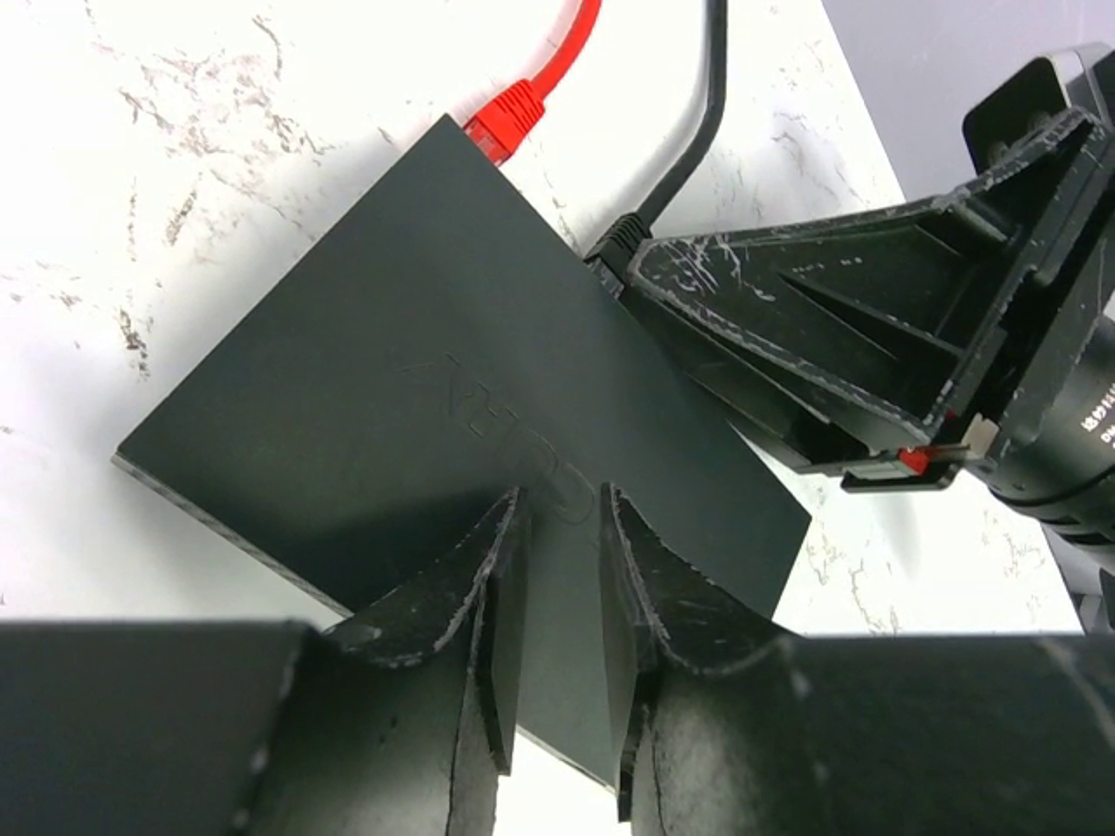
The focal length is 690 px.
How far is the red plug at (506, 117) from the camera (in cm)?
16.9
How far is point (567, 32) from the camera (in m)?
0.210
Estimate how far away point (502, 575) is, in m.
0.112
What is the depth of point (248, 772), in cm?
3.5
